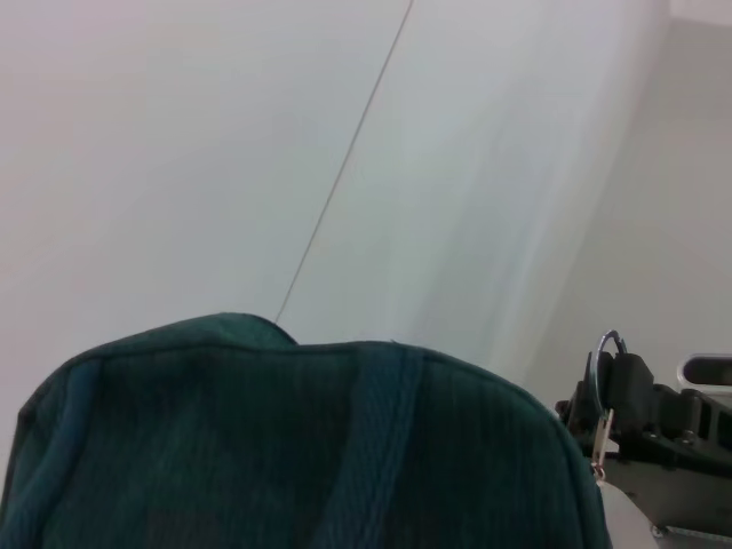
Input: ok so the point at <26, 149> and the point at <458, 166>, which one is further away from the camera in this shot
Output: The point at <458, 166>.
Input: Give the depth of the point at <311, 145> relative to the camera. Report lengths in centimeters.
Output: 58.6 cm.
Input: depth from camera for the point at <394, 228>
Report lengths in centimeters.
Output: 76.1 cm.
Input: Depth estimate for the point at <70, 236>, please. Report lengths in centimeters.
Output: 42.3 cm.
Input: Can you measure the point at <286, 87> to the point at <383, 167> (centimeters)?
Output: 18.4 cm.
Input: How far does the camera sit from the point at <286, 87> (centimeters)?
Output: 53.5 cm.
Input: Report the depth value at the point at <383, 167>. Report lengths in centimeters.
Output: 69.7 cm.
